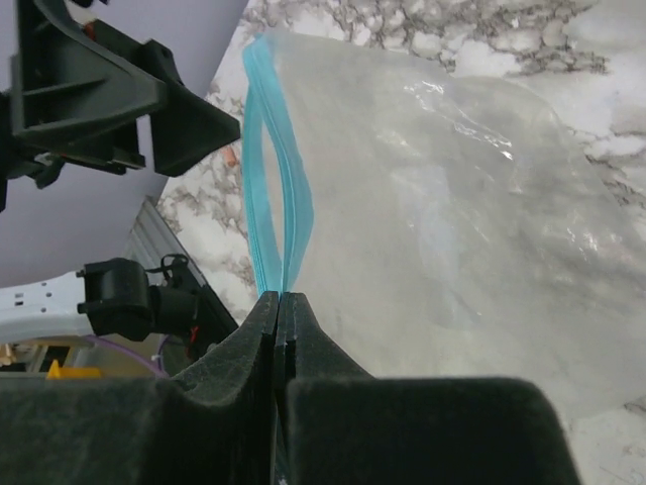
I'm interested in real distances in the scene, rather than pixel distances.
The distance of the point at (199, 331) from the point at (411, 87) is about 39.5 cm.
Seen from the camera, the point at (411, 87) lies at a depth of 42.0 cm.
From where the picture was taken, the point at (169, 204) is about 72.1 cm away.
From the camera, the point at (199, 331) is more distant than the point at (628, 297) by 30.0 cm.
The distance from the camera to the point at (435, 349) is 35.1 cm.
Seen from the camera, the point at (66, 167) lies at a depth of 68.1 cm.
